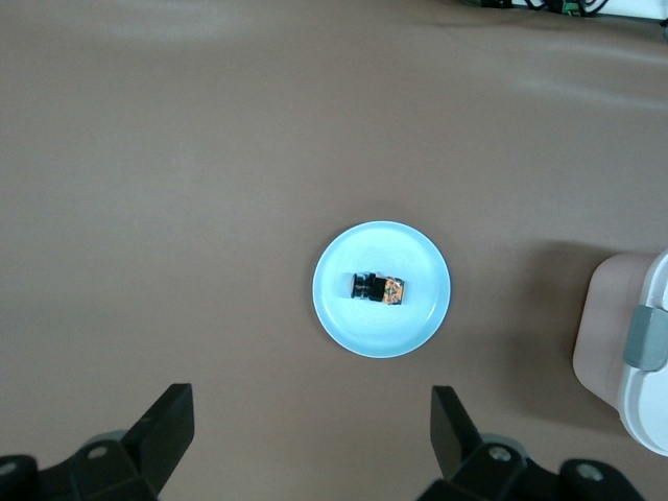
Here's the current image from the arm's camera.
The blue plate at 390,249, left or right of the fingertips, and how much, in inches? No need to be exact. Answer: Maybe 3 in right.
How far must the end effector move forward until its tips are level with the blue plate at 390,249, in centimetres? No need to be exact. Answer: It's 40 cm.
